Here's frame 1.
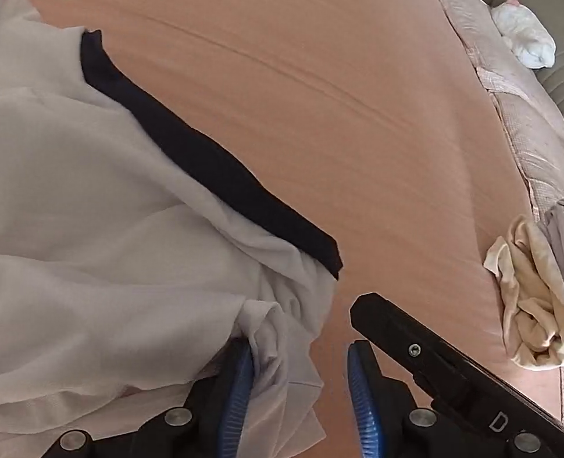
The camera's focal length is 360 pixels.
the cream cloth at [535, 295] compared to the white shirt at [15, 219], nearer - The white shirt
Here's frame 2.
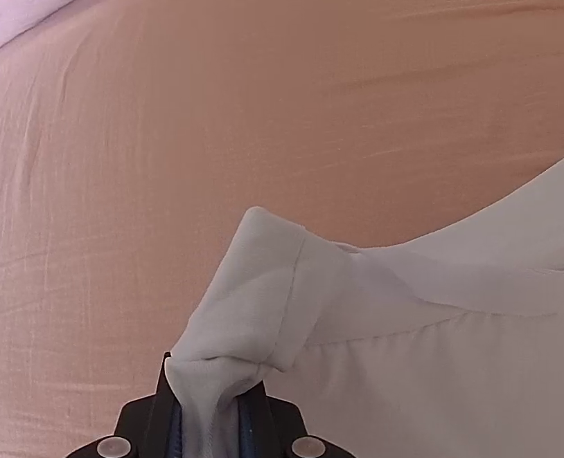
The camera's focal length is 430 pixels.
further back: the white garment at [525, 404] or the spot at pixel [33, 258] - The spot at pixel [33, 258]
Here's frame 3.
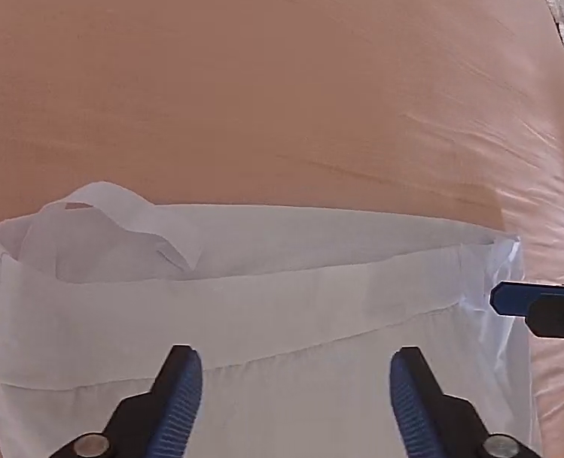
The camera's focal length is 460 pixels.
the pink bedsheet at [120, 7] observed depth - 20 cm
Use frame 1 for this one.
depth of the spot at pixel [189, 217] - 15 cm
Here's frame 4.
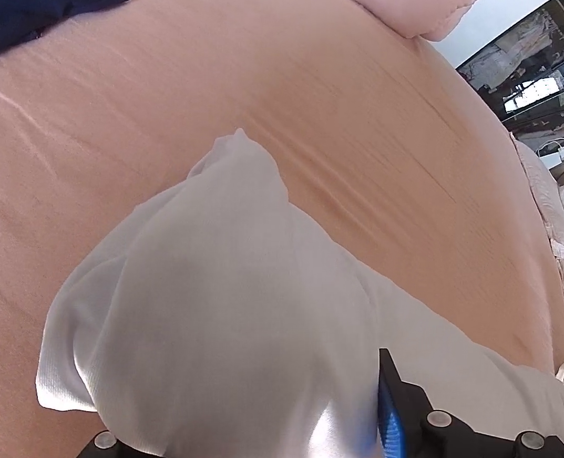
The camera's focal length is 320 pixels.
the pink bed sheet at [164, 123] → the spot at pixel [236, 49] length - 13 cm
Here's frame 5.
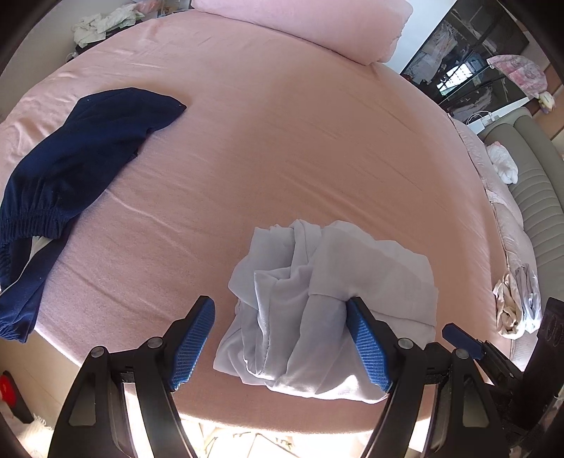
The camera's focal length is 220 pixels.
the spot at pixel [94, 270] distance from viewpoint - 13 cm
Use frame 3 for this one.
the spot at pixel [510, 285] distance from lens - 24 cm
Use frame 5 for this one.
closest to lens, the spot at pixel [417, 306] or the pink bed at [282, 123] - The spot at pixel [417, 306]
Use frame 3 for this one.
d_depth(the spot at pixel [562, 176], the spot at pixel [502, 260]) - 15 cm
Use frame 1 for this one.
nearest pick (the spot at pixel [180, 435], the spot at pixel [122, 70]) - The spot at pixel [180, 435]
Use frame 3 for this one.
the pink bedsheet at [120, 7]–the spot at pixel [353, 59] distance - 16 cm
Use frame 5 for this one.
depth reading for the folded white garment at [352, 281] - 10 cm
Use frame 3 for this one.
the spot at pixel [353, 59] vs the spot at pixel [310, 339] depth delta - 7 cm
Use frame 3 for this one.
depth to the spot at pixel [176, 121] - 21 cm
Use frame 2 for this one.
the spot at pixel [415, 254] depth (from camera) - 16 cm
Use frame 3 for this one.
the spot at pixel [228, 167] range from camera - 22 cm
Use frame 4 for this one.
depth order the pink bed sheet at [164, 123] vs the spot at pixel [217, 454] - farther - The pink bed sheet at [164, 123]
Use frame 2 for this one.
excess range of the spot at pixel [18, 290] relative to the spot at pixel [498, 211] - 10 cm
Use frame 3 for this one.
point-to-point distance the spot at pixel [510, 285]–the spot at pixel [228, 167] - 17 cm
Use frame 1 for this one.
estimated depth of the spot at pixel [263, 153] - 22 cm
